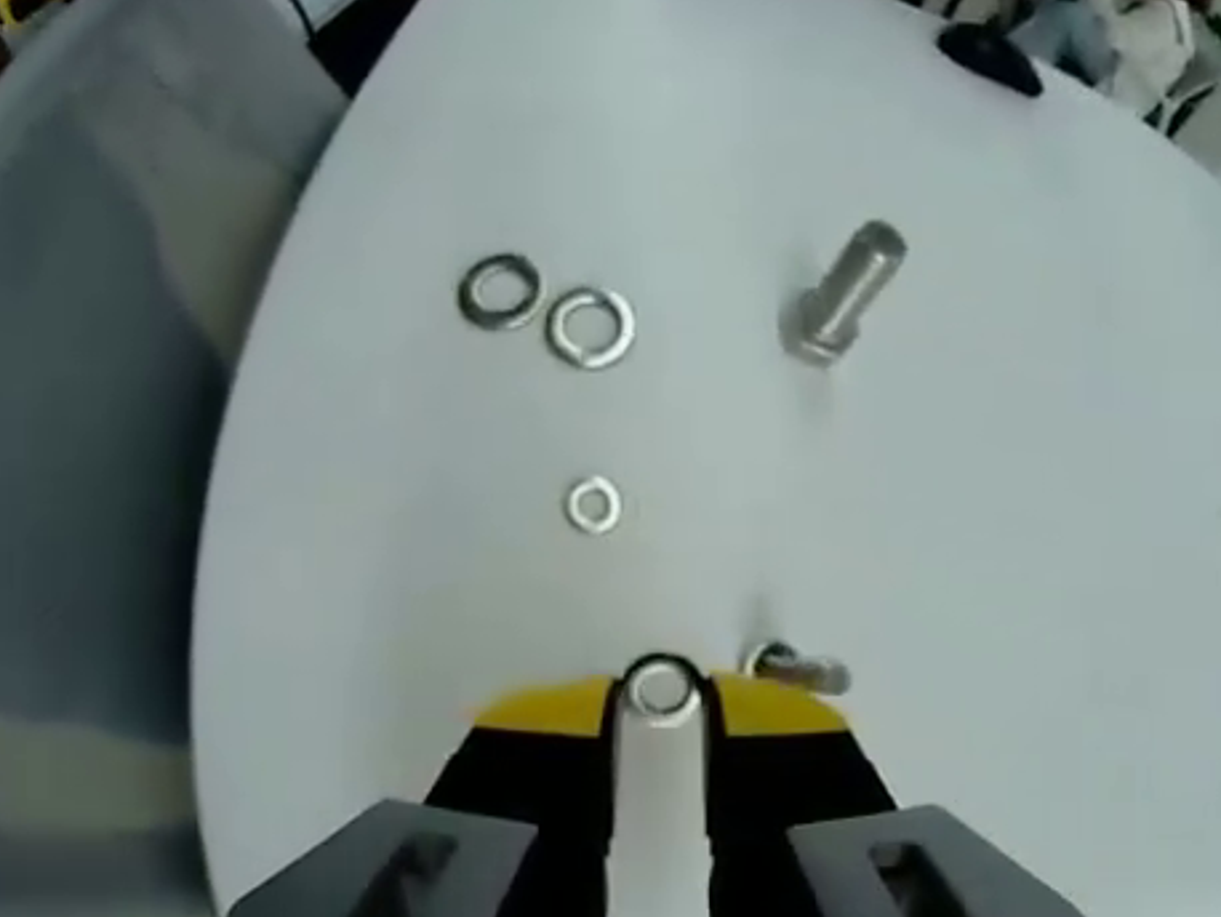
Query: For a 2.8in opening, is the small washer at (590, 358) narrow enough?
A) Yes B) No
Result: A) Yes
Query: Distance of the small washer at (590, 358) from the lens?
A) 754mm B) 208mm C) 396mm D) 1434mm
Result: B) 208mm
